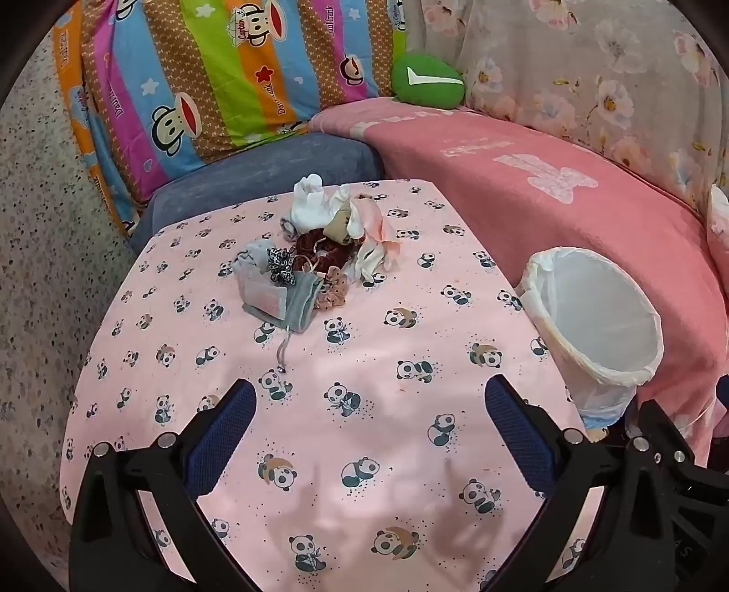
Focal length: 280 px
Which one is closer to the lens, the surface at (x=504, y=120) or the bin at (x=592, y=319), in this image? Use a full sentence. Measured from the camera, the closer of the surface at (x=504, y=120) and the bin at (x=592, y=319) is the bin at (x=592, y=319).
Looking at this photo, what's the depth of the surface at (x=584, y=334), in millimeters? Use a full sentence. The surface at (x=584, y=334) lies at roughly 414 mm from the camera.
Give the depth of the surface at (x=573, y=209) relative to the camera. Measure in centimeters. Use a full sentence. The surface at (x=573, y=209) is at a depth of 40.0 cm.
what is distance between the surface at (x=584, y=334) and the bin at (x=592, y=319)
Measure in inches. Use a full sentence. In the real scene, the surface at (x=584, y=334) and the bin at (x=592, y=319) are separated by 1.4 in, point to point.
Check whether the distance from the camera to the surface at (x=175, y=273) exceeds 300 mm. yep
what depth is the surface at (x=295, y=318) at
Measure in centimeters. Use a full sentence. The range from the camera to the surface at (x=295, y=318) is 29.5 cm.
